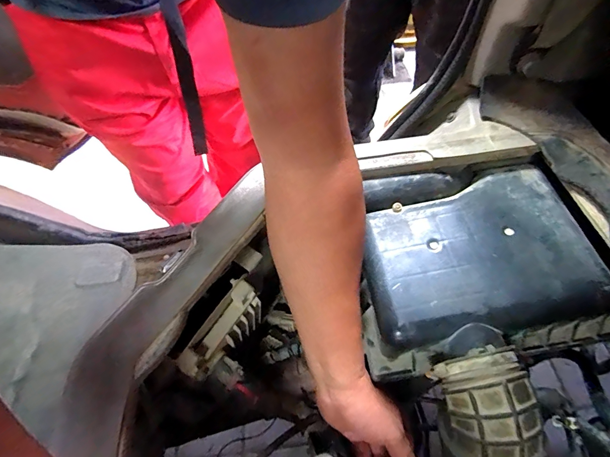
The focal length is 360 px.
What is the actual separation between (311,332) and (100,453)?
0.19 metres

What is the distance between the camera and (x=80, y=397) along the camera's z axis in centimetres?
27.6

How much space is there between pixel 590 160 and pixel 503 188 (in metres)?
0.09

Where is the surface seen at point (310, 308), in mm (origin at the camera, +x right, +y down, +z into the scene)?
(6, 76, 345)

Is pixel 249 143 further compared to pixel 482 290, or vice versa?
pixel 249 143

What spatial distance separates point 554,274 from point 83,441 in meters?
0.41

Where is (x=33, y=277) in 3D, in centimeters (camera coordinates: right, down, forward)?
(-30.9, 5.6, 41.6)

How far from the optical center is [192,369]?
1.083ft

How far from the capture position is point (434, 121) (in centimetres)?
46.9

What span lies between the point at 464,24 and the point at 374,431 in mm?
448

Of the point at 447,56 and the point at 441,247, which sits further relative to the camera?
the point at 447,56

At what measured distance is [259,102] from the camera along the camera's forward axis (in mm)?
264

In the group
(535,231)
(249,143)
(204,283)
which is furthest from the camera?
(249,143)

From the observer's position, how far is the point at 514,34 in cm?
36.1

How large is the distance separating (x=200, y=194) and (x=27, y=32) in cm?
39.1

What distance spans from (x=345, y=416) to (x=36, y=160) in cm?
79.4

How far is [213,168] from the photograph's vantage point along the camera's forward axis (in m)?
0.92

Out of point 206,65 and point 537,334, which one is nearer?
point 537,334

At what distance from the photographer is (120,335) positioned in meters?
0.30

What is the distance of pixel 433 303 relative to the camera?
332mm

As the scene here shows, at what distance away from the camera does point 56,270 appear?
419mm

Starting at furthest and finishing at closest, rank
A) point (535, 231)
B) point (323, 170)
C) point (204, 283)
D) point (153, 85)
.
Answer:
point (153, 85), point (535, 231), point (204, 283), point (323, 170)

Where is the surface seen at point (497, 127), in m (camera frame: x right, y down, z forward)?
(0.224, -0.117, 0.404)
